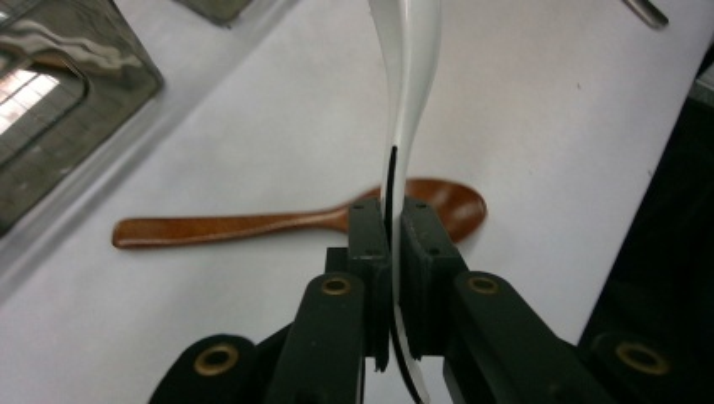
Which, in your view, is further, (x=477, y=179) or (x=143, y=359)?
(x=477, y=179)

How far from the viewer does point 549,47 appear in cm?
23.6

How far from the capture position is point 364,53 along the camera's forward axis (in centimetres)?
22.6

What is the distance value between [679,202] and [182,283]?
0.275 m

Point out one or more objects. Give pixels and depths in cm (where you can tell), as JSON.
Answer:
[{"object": "white spoon", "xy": [408, 76]}, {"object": "brown wooden spoon", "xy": [255, 228], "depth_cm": 18.4}]

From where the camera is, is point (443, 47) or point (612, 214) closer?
point (612, 214)

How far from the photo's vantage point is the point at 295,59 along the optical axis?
22.2 centimetres

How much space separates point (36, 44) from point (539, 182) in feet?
0.792

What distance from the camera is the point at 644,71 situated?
0.768 feet

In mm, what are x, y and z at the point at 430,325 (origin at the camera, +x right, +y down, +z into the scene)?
(14, 23, 68)

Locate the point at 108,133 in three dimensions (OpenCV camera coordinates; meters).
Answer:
(-0.133, -0.037, 0.194)

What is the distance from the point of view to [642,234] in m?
0.206

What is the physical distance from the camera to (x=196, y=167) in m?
0.197

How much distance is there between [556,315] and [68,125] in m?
0.256

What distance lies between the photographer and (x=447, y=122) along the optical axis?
0.215 m

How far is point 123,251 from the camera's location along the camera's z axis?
0.180m

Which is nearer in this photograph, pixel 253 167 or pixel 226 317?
pixel 226 317

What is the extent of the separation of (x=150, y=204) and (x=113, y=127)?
0.157ft
